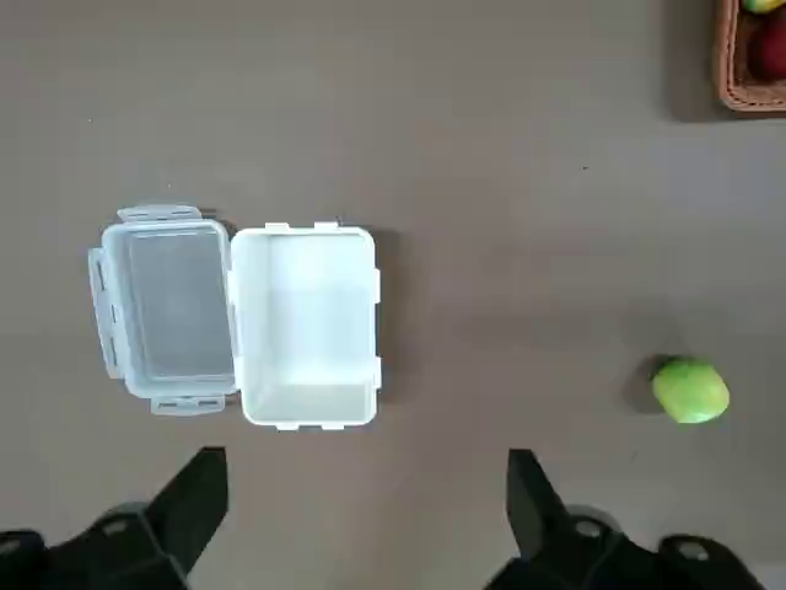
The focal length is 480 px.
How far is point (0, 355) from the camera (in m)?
0.62
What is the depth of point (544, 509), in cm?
10.7
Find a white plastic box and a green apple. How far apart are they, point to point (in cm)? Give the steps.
White plastic box: pixel (263, 314), depth ≈ 58.5 cm
Green apple: pixel (692, 392), depth ≈ 56.9 cm
Gap in the image plane ≈ 52.8 cm
Depth gap = 58.5 − 56.9 = 1.6 cm
Total distance = √(gap in the image plane² + depth gap²) = √(52.8² + 1.6²) = 52.8 cm
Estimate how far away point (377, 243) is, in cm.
59.3
